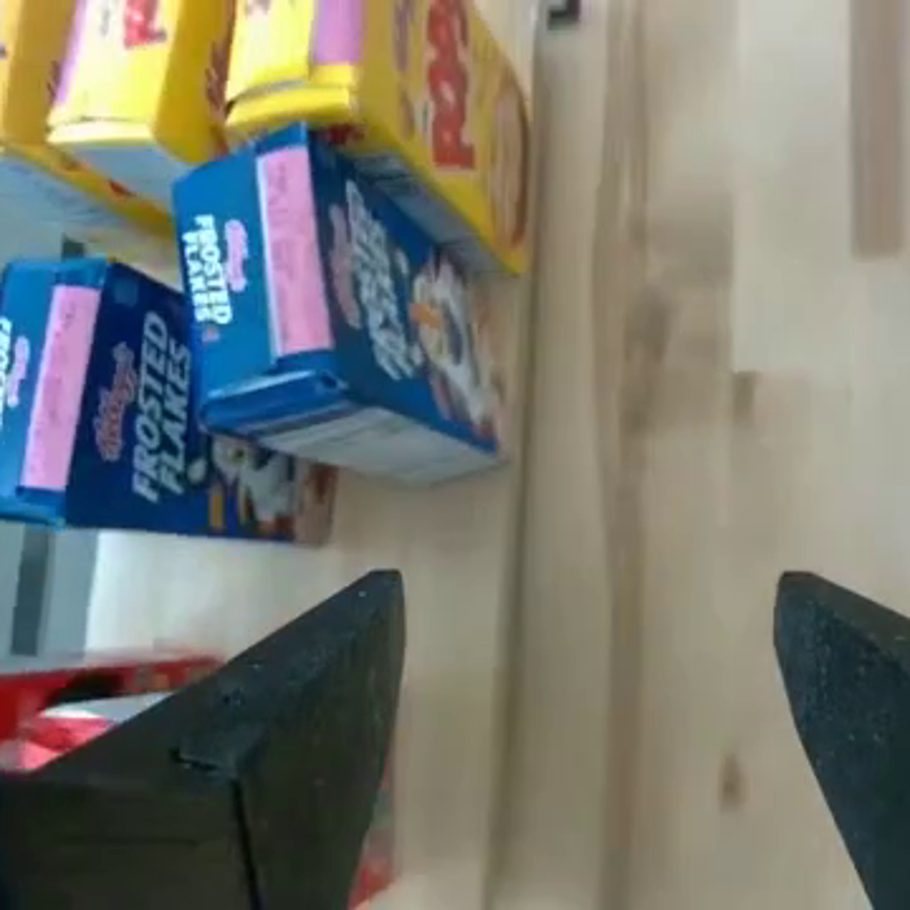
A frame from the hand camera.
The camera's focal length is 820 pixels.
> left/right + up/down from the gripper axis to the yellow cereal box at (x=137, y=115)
left: 114 millimeters and up: 69 millimeters
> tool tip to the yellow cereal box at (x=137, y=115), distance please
approximately 195 millimeters
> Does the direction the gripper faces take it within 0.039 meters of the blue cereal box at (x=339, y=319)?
no
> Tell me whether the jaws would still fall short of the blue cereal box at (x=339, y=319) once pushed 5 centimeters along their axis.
yes
